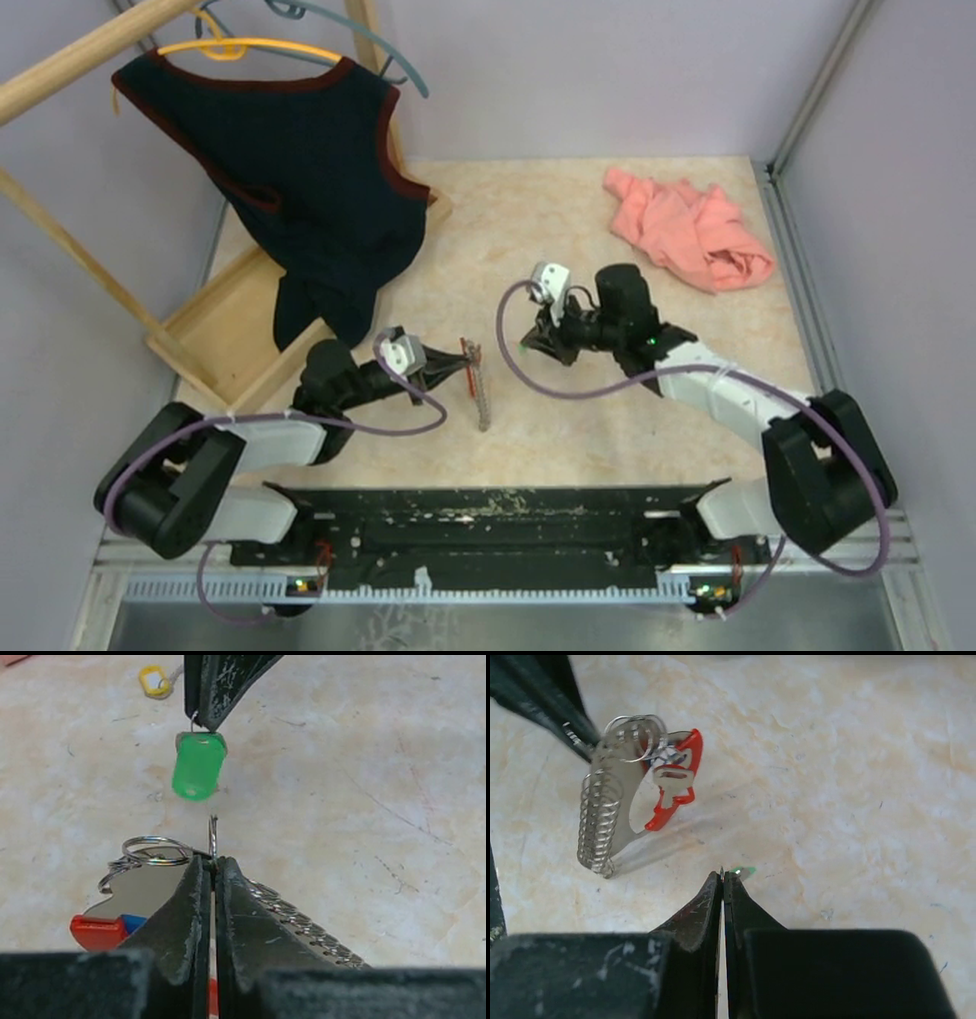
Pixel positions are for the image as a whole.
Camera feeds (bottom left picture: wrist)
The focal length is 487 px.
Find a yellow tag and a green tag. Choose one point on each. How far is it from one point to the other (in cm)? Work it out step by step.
Yellow tag: pixel (154, 680), depth ~ 44.7 cm
Green tag: pixel (198, 764), depth ~ 22.0 cm
Gap across the image ~ 10.9 cm
Depth gap = 44.7 - 22.0 = 22.7 cm
Total distance = sqrt(gap across the image**2 + depth gap**2) = sqrt(10.9**2 + 22.7**2) = 25.2 cm
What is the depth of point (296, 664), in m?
0.434
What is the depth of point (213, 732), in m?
0.221
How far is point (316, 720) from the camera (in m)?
0.384
